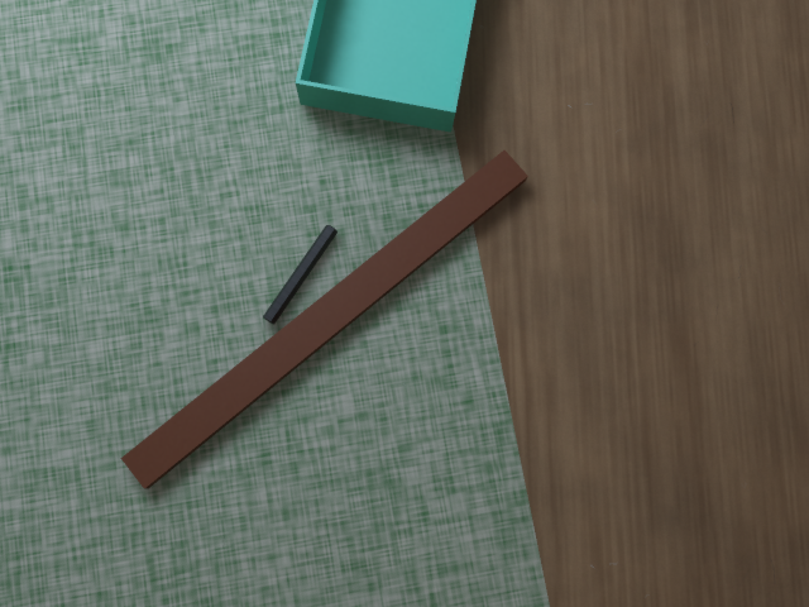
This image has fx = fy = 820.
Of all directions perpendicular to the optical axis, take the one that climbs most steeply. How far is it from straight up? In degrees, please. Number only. 79
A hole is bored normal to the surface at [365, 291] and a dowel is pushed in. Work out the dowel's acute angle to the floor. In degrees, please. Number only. 90
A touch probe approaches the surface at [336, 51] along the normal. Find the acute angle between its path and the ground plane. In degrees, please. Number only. 90
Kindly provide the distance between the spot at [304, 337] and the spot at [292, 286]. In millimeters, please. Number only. 31
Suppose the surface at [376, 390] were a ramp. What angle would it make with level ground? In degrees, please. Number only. 0
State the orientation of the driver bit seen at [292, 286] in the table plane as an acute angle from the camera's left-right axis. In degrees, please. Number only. 57
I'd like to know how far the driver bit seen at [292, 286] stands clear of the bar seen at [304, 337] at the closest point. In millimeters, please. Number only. 6
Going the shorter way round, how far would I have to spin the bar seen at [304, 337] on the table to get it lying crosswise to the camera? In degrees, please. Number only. 40
